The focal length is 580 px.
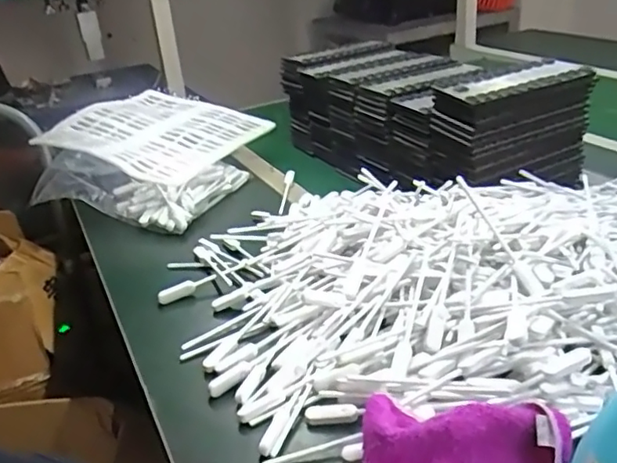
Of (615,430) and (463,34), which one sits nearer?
(615,430)

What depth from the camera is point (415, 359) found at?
21.07 inches

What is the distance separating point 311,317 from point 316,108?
0.51 m

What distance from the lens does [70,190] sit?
884mm

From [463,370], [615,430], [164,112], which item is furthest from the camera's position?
[164,112]

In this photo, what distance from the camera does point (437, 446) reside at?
406 mm

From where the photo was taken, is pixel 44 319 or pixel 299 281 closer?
pixel 299 281

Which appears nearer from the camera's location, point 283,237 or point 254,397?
point 254,397

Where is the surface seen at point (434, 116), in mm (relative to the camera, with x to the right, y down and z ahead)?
(162, -148, 747)

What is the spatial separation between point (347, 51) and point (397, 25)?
1.39m

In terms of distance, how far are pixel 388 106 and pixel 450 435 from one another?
1.695ft

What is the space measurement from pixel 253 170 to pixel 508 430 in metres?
0.69

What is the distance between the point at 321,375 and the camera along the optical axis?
1.761ft

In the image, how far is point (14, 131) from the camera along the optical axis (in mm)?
1424

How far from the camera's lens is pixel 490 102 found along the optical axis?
27.03 inches

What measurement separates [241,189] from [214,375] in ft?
1.45

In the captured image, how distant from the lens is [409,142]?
0.80 metres

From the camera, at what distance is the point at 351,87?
880 mm

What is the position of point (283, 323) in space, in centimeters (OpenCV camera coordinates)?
(-2.5, 9.5, 60.1)

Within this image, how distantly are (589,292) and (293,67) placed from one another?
0.69m

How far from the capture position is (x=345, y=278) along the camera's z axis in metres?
0.62

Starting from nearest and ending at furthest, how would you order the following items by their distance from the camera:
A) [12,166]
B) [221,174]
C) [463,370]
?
[463,370] < [221,174] < [12,166]

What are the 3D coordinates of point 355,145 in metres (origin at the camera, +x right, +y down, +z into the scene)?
(0.074, -0.136, 0.916)
